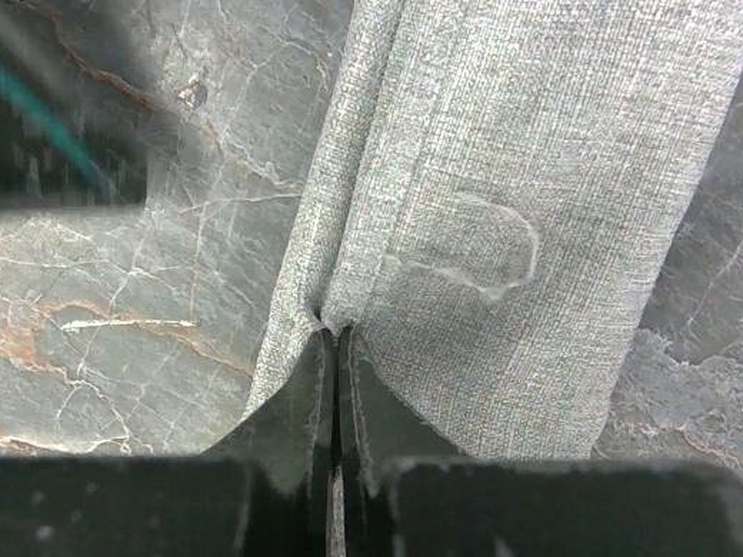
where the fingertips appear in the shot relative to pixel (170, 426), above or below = above
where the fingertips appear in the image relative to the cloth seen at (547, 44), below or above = below
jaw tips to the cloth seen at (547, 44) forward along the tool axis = 0.038 m
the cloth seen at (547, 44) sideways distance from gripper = 0.044 m right
